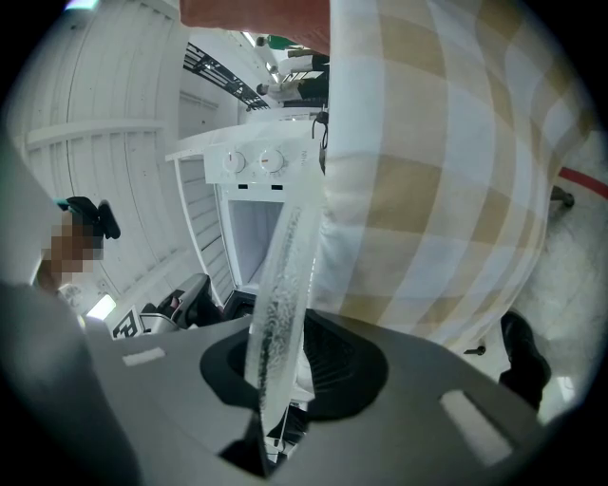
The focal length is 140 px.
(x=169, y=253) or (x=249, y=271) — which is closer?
(x=249, y=271)

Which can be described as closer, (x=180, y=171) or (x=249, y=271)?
(x=249, y=271)

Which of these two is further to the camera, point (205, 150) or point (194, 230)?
point (194, 230)

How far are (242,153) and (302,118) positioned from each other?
3.124 m

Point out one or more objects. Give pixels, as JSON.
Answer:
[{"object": "plate", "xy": [281, 304]}]

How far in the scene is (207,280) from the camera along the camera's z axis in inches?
8.61

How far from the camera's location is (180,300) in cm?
16.1

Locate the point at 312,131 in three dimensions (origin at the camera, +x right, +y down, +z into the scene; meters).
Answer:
(0.076, -0.863, 0.966)

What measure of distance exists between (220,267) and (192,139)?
5.091 feet

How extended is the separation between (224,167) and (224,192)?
0.078 m

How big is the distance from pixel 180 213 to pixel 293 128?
1988 mm

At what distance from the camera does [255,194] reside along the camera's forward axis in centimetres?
29.7

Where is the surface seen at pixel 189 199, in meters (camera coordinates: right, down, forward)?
(-1.023, -0.375, 1.078)

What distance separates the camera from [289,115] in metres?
2.368

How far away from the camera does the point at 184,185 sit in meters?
0.987

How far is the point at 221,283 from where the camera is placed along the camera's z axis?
171.6 centimetres

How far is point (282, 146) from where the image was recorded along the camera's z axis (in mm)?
217

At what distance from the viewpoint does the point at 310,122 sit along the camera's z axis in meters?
0.969
